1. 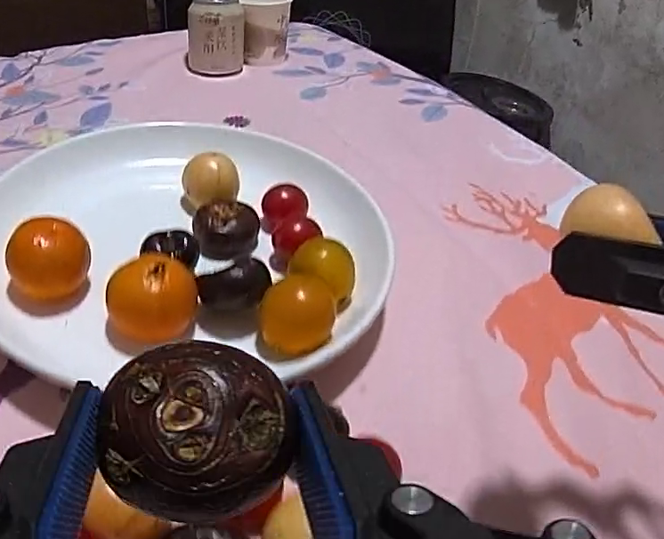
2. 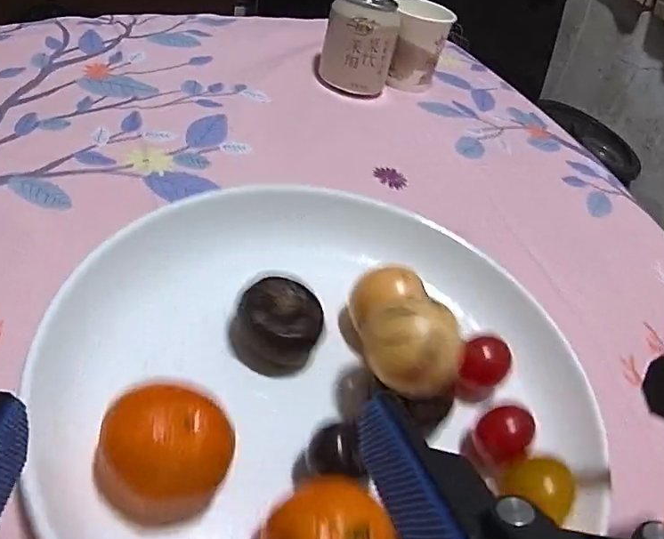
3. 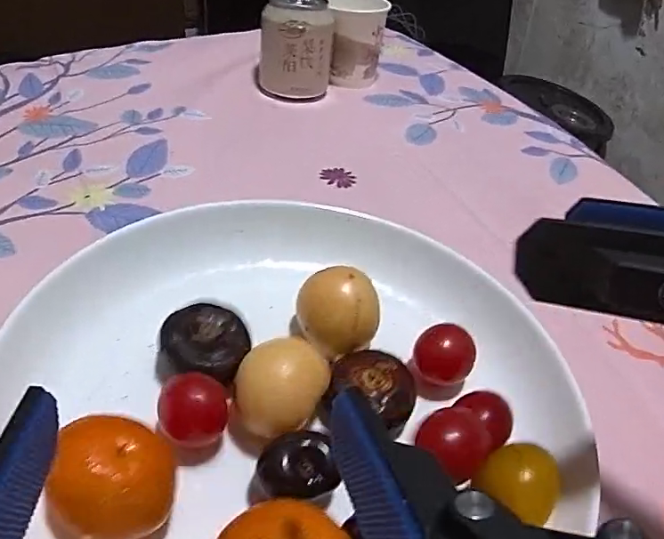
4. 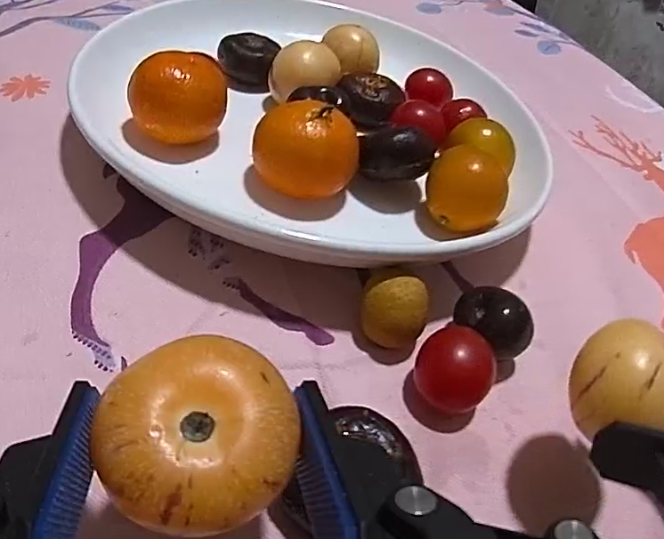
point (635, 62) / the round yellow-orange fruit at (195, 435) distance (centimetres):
180.1
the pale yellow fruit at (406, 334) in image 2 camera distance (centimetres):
23.3
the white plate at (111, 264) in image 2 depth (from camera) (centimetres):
22.7
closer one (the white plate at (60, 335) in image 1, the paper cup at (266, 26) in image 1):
white plate
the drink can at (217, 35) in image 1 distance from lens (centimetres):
56.5
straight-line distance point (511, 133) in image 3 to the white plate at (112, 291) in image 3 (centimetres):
39.2
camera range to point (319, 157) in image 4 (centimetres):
22.2
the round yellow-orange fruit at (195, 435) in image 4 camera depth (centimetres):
9.8
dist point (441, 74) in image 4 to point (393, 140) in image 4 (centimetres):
10.7
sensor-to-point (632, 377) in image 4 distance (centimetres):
13.6
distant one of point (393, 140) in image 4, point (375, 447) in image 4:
point (393, 140) in image 4
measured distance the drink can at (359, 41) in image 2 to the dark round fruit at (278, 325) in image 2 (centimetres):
32.0
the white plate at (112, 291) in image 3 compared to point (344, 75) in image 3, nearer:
white plate at (112, 291) in image 3
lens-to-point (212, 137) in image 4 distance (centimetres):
26.5
